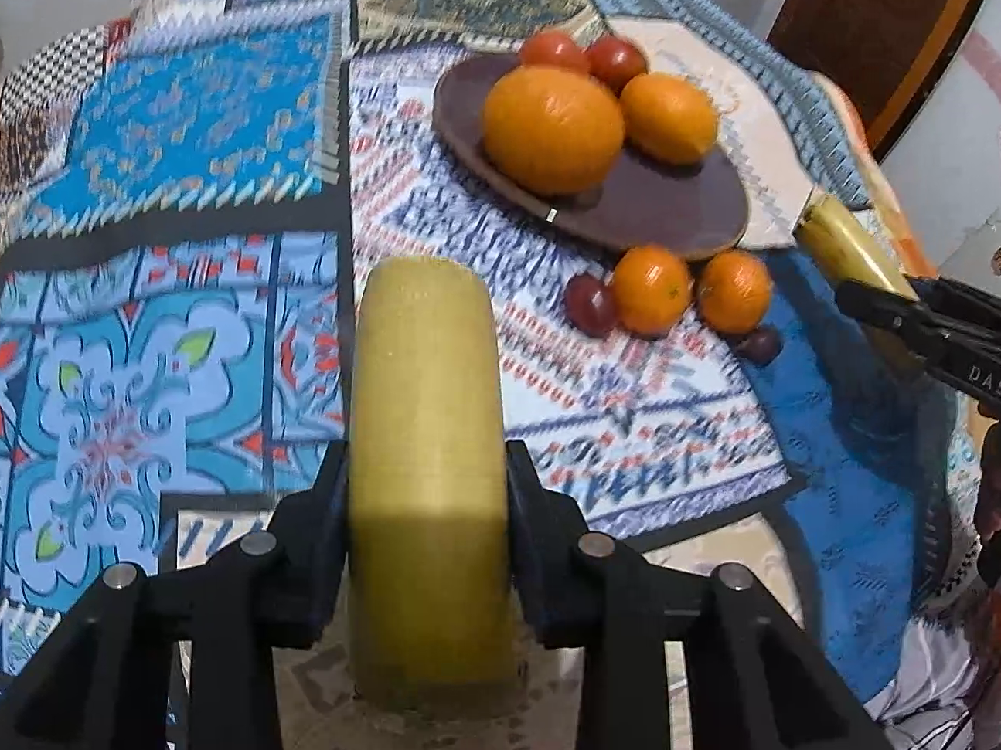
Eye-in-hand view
1. The small dark red fruit seen at [585, 297]: how wide? Tell me briefly.
About 2.6 centimetres.
2. how far the small dark red fruit seen at [585, 297] from the cloth seen at [182, 196]
Tell me briefly.
Straight line: 19.8 centimetres.
3. Ranking the small dark red fruit seen at [585, 297] and the cloth seen at [182, 196] by distance from the camera, which comes out farther? Answer in a sentence.
The cloth is deeper.
